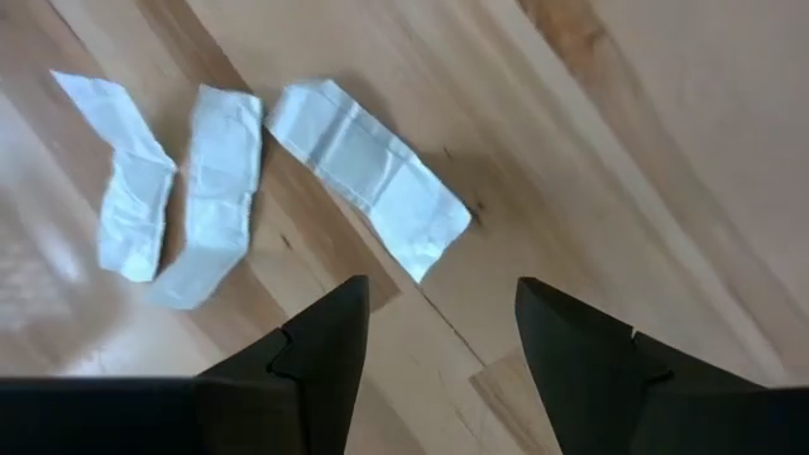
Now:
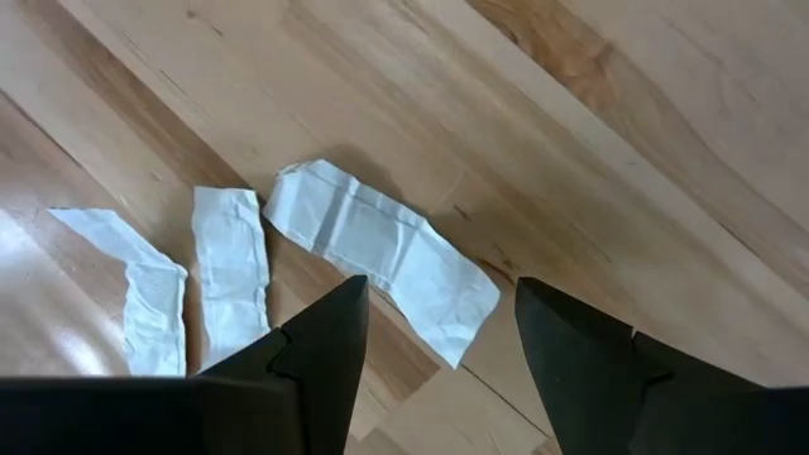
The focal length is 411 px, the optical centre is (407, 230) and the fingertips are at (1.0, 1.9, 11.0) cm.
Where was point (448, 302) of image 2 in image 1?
[422, 225]
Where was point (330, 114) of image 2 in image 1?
[345, 40]
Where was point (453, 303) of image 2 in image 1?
[426, 227]
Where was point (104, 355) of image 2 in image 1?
[74, 239]
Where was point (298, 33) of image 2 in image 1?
out of view
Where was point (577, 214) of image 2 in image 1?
[545, 168]
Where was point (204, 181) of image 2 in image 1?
[209, 82]
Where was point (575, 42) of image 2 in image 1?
[574, 18]
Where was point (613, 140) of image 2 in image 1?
[588, 111]
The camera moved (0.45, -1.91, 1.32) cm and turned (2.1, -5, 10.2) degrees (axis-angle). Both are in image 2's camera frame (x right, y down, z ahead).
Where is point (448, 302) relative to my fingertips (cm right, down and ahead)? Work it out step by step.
Same point in image 1: (422, 225)
Lens distortion: small
With the camera's turn undone = (422, 225) rotated by (-2.1, 5, -10.2) degrees = (458, 234)
Shift in y = 234 - 302 = -68 px
Pixels from centre = 234 - 230 = 4 px
Depth = (focal length · move down - pixels from centre · move ahead) / shift = (411 · (-1.91) - 4 · 1.32) / (-68) = (-785.01 - 5.28) / (-68) = -790.29 / (-68) = 11.6 cm
Right of the camera = (x - centre x) · depth / focal length = (448 - 407) · 11.6 / 411 = 1.2 cm
Down from the camera = (y - centre y) · depth / focal length = (302 - 230) · 11.6 / 411 = 2.0 cm
Offset = (right, down, depth) - fingertips = (1.2, 2.0, 11.6) - (1.0, 1.9, 11.0) = (0.2, 0.1, 0.6) cm
Would closing now pinch that exact spot? maybe
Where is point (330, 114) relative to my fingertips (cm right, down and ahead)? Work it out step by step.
Same point in image 1: (345, 40)
Lens distortion: small
With the camera's turn undone = (345, 40) rotated by (-2.1, 5, -10.2) degrees = (351, 71)
Shift in y = 71 - 114 = -43 px
Pixels from centre = 71 - 230 = -159 px
Depth = (focal length · move down - pixels from centre · move ahead) / shift = (411 · (-1.91) - (-159) · 1.32) / (-43) = (-785.01 - (-209.88)) / (-43) = -575.13 / (-43) = 13.4 cm
Right of the camera = (x - centre x) · depth / focal length = (330 - 407) · 13.4 / 411 = -2.5 cm
Down from the camera = (y - centre y) · depth / focal length = (114 - 230) · 13.4 / 411 = -3.8 cm
Offset = (right, down, depth) - fingertips = (-2.5, -3.8, 13.4) - (1.0, 1.9, 11.0) = (-3.5, -5.7, 2.4) cm
Would closing now pinch that exact spot? no
